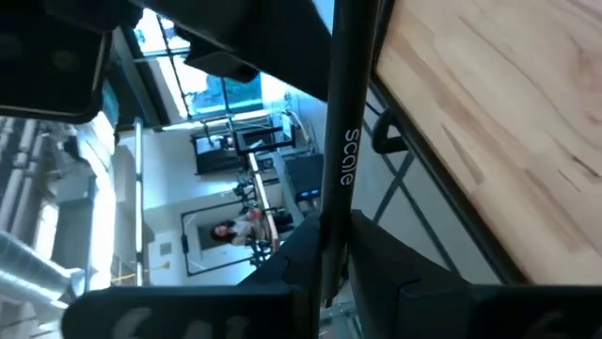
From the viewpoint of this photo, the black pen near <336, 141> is 8.4 centimeters away.
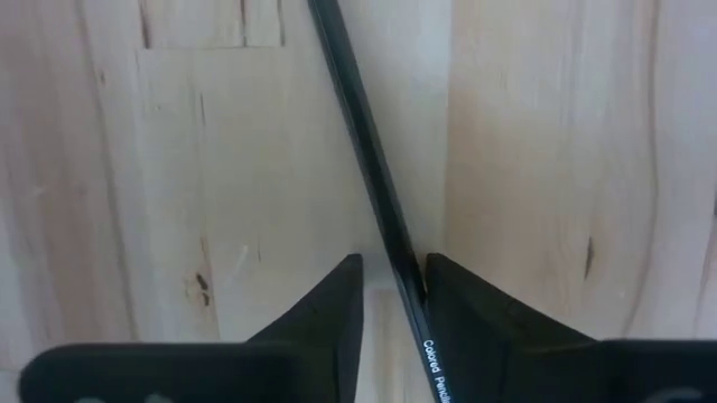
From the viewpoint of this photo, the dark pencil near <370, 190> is 8.8 centimeters away.
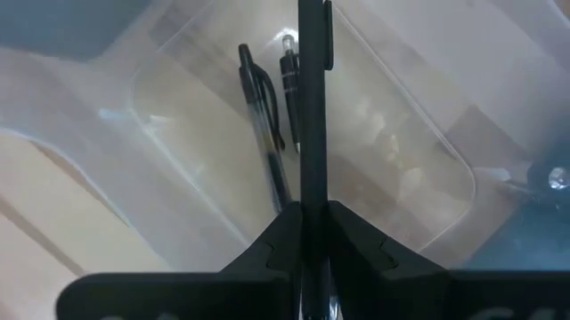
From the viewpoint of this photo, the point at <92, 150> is 16.1 centimeters away.
